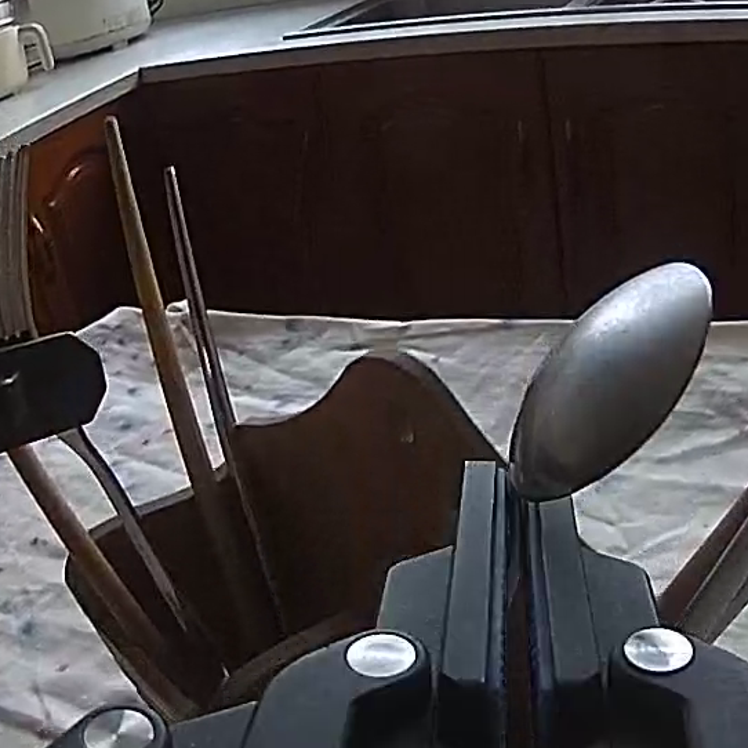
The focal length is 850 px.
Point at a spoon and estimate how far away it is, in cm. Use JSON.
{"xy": [610, 380], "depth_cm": 10.6}
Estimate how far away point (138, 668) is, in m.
0.184
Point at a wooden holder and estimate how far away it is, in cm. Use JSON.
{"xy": [358, 479], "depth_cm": 19.2}
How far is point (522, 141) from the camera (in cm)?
122.9
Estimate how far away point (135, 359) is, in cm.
54.3
